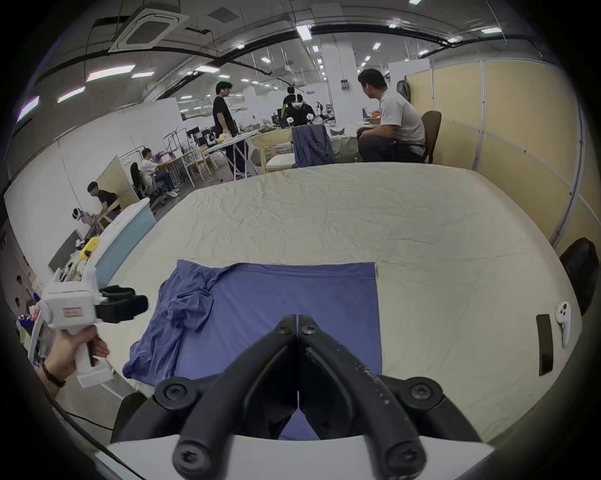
So how far away from us is point (242,137) in this picture in millimetres? Answer: 1527 mm
Find the depth of point (301,148). Report lengths in millimetres. Answer: 1069 mm
Please tell me whether point (254,337) or point (269,203) is farther from the camera. Answer: point (269,203)
How far does point (403,188) lie from the point of view of this shot in millimetres? Answer: 617 mm
Work out how far point (161,153) is from the camera's viewpoint. Report lengths in millimetres. Answer: 3097 mm
Length of the straight line joining point (403,188) and point (242,137) in millimetres? Answer: 1581 mm
